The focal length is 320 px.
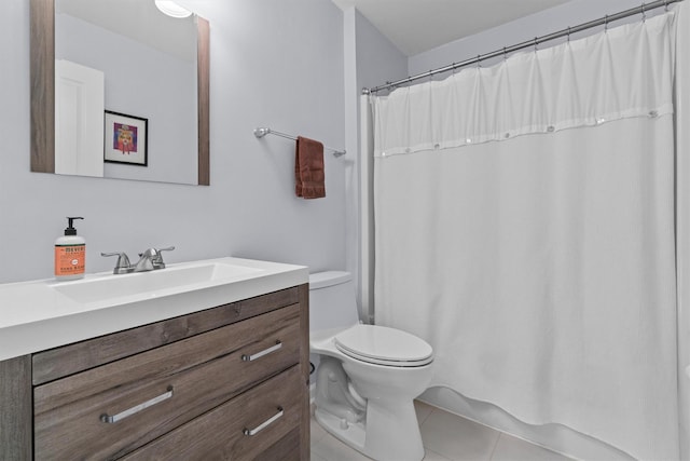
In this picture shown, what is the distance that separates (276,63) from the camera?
1673 mm

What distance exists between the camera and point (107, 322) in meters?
0.64

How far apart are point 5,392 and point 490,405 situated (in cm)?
187

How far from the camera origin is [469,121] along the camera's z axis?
1.71m

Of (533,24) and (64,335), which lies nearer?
(64,335)

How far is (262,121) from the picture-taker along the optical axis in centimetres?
159

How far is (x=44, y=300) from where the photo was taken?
2.73ft

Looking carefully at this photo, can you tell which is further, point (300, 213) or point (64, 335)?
point (300, 213)

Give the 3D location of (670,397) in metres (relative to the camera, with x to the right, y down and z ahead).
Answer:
(1.26, 0.65, 1.25)

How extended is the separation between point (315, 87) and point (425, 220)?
1.01m

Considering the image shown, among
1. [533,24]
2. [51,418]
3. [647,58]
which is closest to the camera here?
[51,418]

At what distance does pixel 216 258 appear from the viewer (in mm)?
1385

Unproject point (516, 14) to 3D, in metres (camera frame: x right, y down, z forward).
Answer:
(1.13, -1.42, 2.13)

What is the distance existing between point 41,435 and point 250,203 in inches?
43.1

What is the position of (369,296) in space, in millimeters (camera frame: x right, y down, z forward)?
(160, 434, 2141)

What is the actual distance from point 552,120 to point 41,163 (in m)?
1.94

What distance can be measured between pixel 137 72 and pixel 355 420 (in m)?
1.79

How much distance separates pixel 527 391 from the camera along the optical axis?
1.54m

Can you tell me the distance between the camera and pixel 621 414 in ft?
4.42

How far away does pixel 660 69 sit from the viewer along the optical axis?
4.15ft

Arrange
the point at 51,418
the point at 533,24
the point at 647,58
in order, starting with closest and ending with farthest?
the point at 51,418 < the point at 647,58 < the point at 533,24

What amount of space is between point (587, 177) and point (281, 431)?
62.1 inches
